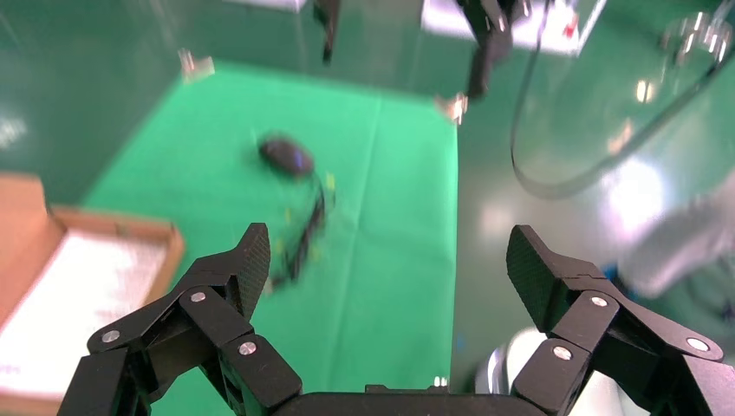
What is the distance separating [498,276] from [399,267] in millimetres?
155

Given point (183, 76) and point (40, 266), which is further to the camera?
point (183, 76)

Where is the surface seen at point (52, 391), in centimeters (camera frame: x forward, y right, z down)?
(41.6, -35.1, 19.9)

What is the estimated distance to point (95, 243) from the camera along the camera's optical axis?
520 mm

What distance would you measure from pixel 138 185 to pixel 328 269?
13.08 inches

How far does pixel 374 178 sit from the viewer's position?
651 millimetres

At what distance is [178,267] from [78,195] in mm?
211

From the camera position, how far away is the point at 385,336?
49.1 cm

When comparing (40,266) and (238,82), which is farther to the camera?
(238,82)

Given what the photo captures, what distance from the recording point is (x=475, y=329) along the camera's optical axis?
0.52m

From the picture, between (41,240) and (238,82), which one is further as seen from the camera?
(238,82)

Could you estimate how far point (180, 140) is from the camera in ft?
2.14

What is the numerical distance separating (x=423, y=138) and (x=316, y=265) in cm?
33.9

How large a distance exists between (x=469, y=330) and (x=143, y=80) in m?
0.75

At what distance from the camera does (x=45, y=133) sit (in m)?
0.63

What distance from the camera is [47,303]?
467 mm

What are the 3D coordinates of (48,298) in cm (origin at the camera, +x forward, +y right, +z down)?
(47.1, -40.4, 10.8)

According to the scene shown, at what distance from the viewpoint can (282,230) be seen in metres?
0.57

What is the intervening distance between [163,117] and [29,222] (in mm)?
277

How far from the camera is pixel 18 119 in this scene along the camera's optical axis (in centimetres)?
64.2

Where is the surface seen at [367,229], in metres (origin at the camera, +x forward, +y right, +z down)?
(0.587, -0.002, 0.026)
